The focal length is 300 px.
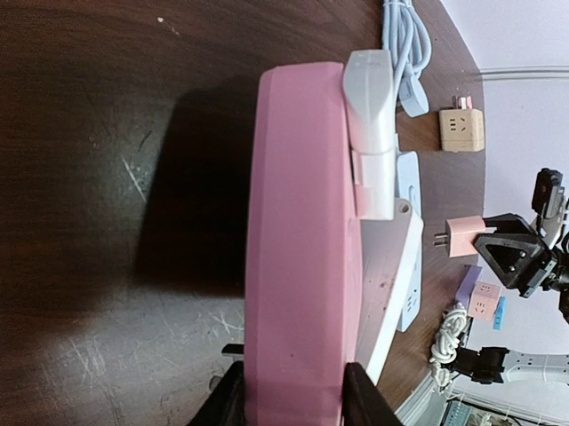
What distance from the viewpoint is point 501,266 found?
0.942ft

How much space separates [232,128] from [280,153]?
7.1cm

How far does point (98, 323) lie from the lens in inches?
4.15

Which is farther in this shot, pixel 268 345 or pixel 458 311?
pixel 458 311

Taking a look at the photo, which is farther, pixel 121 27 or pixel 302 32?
pixel 302 32

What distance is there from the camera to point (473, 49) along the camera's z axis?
568mm

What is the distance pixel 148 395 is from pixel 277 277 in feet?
0.359

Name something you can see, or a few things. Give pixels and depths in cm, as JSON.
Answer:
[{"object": "tan cube adapter", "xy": [462, 130], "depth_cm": 34.1}, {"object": "white adapter", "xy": [372, 133], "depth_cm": 8.6}, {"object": "pink triangular socket", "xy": [302, 266], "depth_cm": 8.0}]

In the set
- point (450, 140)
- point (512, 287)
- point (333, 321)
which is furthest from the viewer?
point (450, 140)

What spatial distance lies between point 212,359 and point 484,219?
325 millimetres

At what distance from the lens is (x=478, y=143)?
1.114 ft

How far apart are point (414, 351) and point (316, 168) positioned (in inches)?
16.51

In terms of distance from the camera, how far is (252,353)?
0.256 ft

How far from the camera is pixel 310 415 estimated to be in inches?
2.89

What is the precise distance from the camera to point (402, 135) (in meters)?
0.283

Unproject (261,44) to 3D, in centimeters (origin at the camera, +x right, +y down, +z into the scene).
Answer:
(-1.7, -10.1, 15.0)

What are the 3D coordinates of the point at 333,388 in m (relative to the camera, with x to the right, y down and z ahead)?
(0.012, 0.046, 0.074)

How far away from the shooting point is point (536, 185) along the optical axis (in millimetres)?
273
